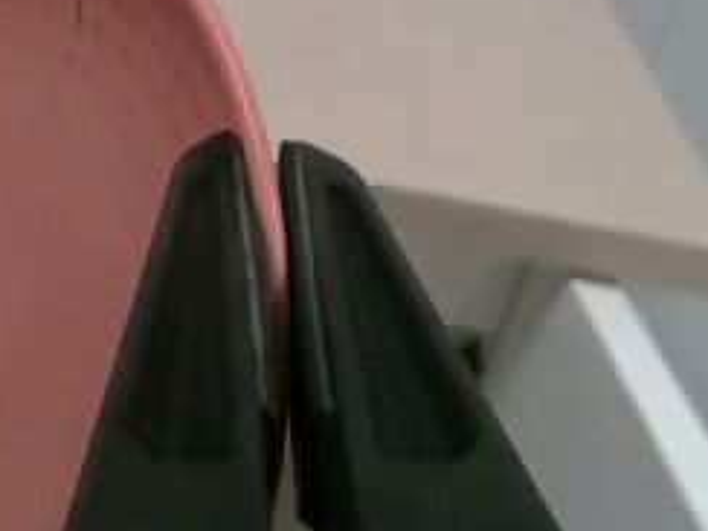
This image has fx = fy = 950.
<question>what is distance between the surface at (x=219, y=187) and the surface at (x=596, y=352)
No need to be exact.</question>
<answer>25 cm.</answer>
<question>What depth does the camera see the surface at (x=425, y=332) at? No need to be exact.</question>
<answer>9 cm.</answer>
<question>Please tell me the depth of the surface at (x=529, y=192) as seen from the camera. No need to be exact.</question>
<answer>36 cm.</answer>
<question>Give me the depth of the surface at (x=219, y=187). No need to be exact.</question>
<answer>10 cm.</answer>
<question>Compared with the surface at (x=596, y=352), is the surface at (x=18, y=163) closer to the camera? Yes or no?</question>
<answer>Yes.</answer>
